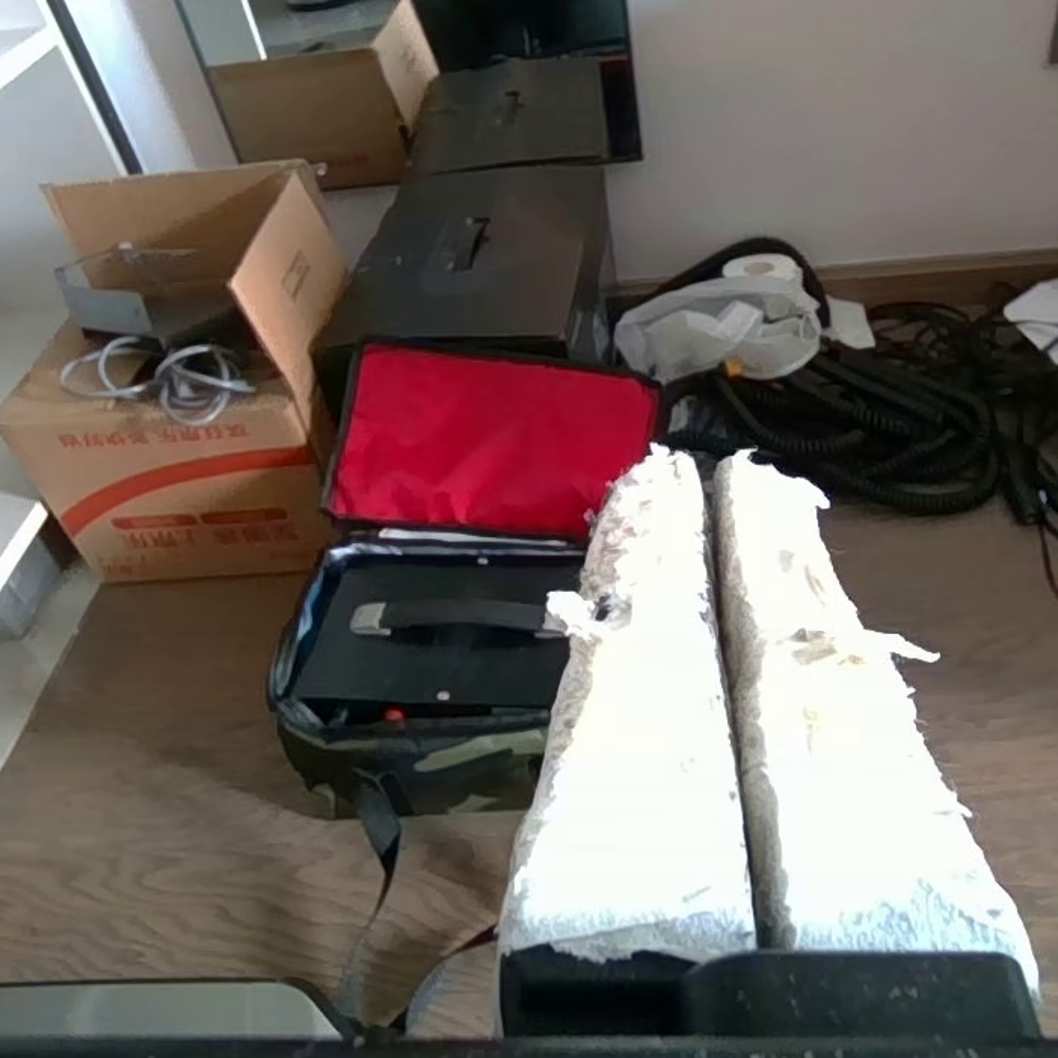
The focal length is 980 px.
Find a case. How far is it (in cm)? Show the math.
Location: (486, 442)
Edges: (394, 811), (516, 355)
Apparent span = √((516 − 394)² + (811 − 355)²) = 472 px
Physical span ≈ 42.0 cm
Depth = focal length × physical span ÷ apparent span = 980 × 42.0 ÷ 472 = 87.2 cm
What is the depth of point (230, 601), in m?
1.060
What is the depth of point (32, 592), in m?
1.074
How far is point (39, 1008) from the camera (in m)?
0.500
